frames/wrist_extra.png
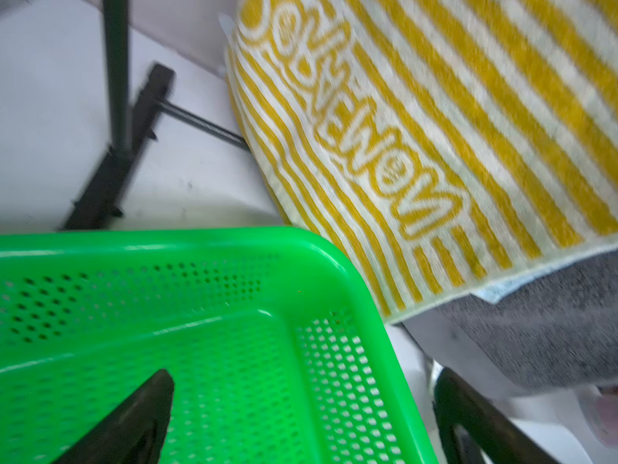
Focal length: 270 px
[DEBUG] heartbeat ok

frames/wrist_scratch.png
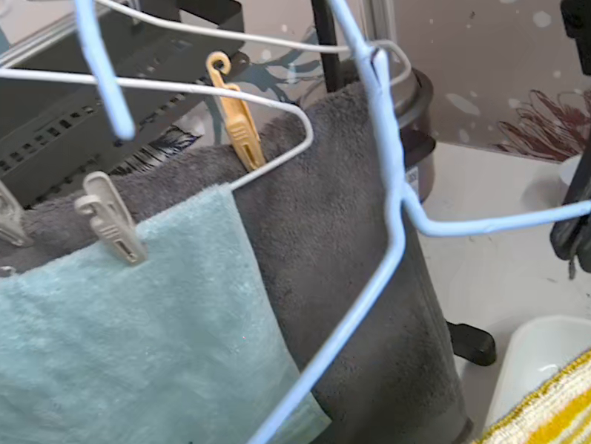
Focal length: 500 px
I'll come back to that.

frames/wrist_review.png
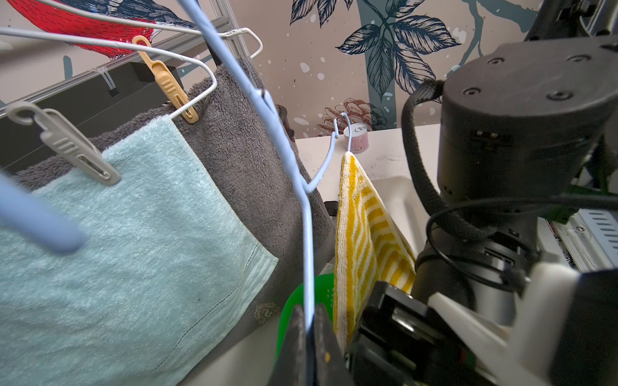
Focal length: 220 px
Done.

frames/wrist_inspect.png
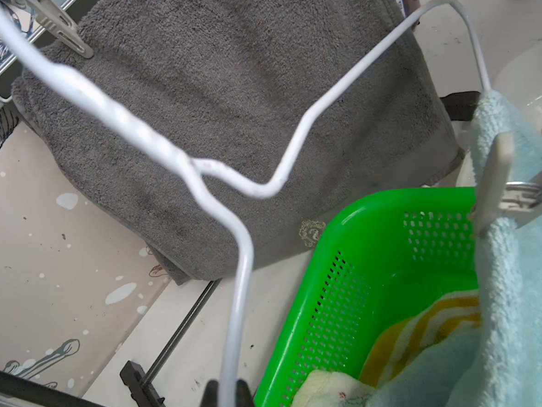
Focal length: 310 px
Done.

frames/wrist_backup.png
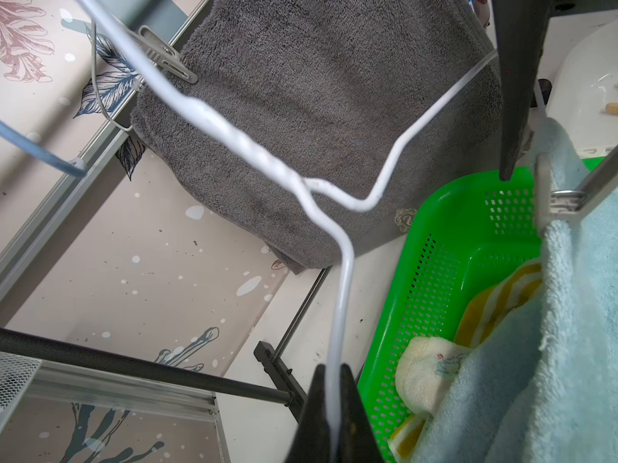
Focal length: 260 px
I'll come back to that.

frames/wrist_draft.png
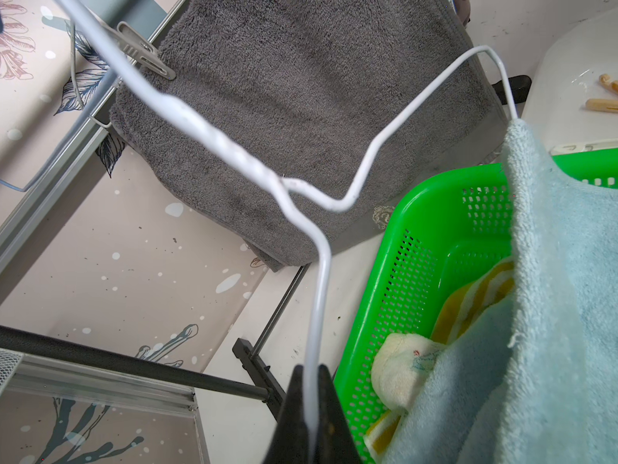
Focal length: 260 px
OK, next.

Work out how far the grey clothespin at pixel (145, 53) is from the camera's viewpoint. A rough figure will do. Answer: 26 centimetres.
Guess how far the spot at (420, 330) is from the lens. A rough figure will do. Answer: 31 centimetres.
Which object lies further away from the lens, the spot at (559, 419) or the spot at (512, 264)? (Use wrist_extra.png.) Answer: The spot at (559, 419).
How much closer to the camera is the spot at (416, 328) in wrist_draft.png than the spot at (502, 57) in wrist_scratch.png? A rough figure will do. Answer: 51 centimetres.
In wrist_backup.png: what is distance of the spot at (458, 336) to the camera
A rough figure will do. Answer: 29 centimetres.
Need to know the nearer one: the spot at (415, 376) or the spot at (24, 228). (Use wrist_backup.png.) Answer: The spot at (415, 376).
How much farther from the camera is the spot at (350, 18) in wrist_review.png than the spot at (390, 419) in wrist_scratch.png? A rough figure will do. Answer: 15 centimetres.
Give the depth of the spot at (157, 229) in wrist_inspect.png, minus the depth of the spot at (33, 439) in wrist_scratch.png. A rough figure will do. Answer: 8 centimetres.
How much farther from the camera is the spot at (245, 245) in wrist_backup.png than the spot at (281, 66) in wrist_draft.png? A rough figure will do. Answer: 34 centimetres.
